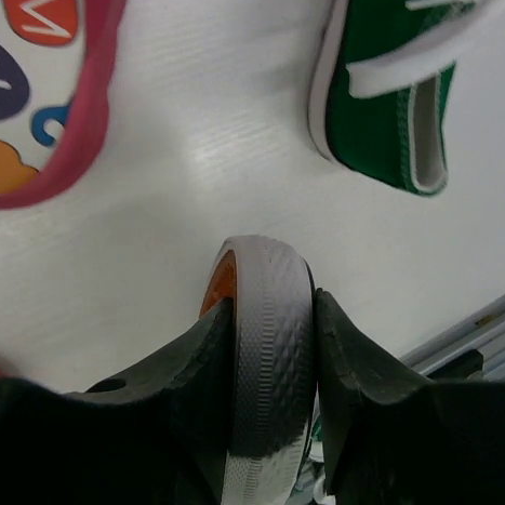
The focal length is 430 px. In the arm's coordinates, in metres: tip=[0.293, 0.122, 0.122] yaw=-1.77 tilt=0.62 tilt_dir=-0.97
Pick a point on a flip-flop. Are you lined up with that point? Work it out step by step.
Flip-flop: pixel (28, 66)
Spot straight below the gripper: (200, 215)
Error right in the picture ≈ -0.061 m
Error up in the picture ≈ 0.078 m
Picture right, in the arm's axes = (cos(yaw), sin(yaw)) = (cos(-1.77), sin(-1.77)) = (-0.198, -0.980)
Picture up, in the arm's axes = (-sin(yaw), cos(yaw)) = (0.980, -0.198)
Move = error right × picture right + error up × picture up = -0.061 × (-0.198, -0.980) + 0.078 × (0.980, -0.198) = (0.089, 0.044) m
Target = tip + move = (0.293, 0.122) + (0.089, 0.044) = (0.382, 0.166) m
Distance to move = √(0.089² + 0.044²) = 0.099 m
Lined up (within 0.02 m)? 0.099 ≥ 0.02, so no
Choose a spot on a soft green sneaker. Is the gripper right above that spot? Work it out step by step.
Soft green sneaker: pixel (396, 39)
Spot straight below the gripper: (200, 215)
Error right in the picture ≈ 0.073 m
Error up in the picture ≈ 0.084 m
Picture right, in the arm's axes = (cos(yaw), sin(yaw)) = (cos(-1.77), sin(-1.77)) = (-0.198, -0.980)
Picture up, in the arm's axes = (-sin(yaw), cos(yaw)) = (0.980, -0.198)
Move = error right × picture right + error up × picture up = 0.073 × (-0.198, -0.980) + 0.084 × (0.980, -0.198) = (0.068, -0.088) m
Target = tip + move = (0.293, 0.122) + (0.068, -0.088) = (0.361, 0.034) m
Distance to move = √(0.068² + (-0.088)²) = 0.111 m
Lined up (within 0.02 m)? 0.111 ≥ 0.02, so no
